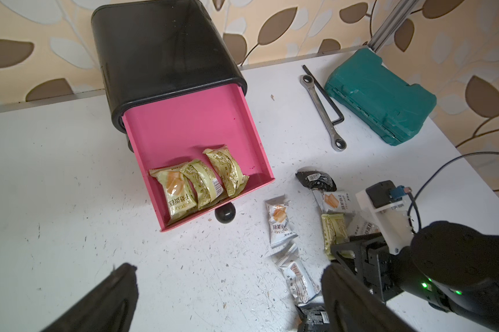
[request] I want to know how far the pulled-out pink drawer at column 194, row 125 is from the camera. I need it in millimetres. Leave out the unit.
[reply] 307
[request] How far to the side of the end effector does the pulled-out pink drawer at column 194, row 125 lie? I need it in millimetres.
[reply] left 58
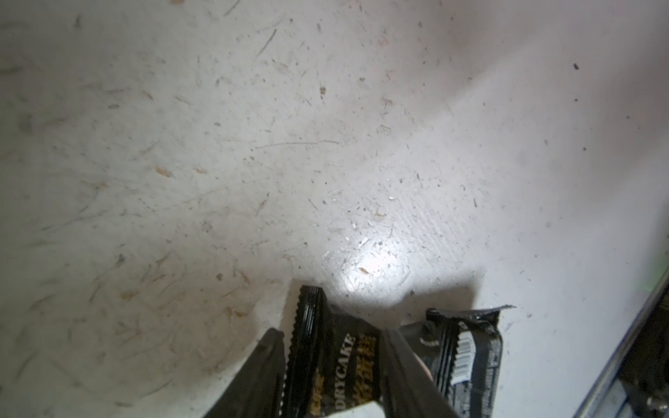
[request] I want to know how far the black crinkly wrapped cookie packet at column 336, row 362 is from the camera. I need it in millimetres. Leave out the unit.
[reply] 99
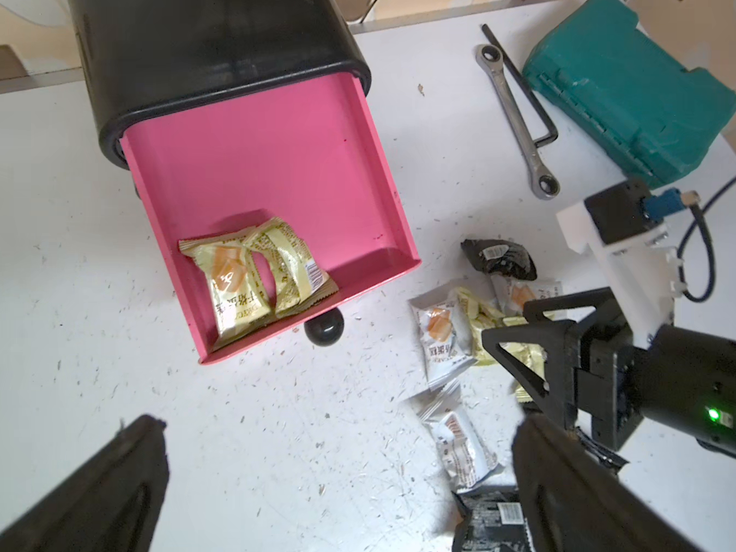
[request] I want to know how far the open pink drawer at column 275, row 156 is from the camera. I need it in millimetres. Leave out the unit.
[reply] 293
